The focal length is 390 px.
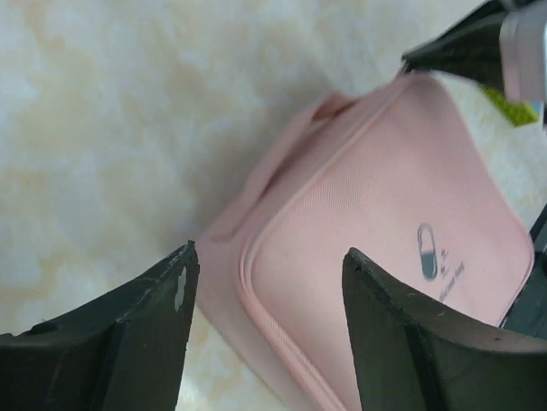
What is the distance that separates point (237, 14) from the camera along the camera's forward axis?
13.49 inches

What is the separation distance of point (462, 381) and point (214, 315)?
0.24m

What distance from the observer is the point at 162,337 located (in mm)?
100

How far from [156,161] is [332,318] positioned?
0.17 meters

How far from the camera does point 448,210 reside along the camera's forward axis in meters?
0.30

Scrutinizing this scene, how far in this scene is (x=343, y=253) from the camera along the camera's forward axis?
0.25m

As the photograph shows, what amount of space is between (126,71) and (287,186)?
0.499 ft

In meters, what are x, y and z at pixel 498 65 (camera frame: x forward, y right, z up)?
(0.249, 0.143, 0.089)

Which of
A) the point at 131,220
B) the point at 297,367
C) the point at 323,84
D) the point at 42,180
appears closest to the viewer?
the point at 297,367

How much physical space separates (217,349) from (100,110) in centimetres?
19.8

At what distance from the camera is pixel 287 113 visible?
0.36 meters

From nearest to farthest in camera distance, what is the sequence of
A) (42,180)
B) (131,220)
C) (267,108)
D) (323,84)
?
(42,180) < (131,220) < (267,108) < (323,84)

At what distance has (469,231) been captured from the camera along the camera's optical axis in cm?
31.4

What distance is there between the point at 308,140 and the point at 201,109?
92mm

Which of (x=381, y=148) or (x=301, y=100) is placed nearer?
(x=381, y=148)

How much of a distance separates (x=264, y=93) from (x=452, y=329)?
304 millimetres

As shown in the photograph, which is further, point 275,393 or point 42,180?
point 275,393

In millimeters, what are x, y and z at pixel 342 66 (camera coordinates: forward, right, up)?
(402, 70, 142)

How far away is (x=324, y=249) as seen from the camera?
24.3 cm

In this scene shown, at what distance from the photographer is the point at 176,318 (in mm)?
115

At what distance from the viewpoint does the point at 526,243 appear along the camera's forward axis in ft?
1.18

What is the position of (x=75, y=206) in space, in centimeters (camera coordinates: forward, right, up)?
(26.1, -13.4, -0.1)

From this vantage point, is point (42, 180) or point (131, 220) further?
point (131, 220)
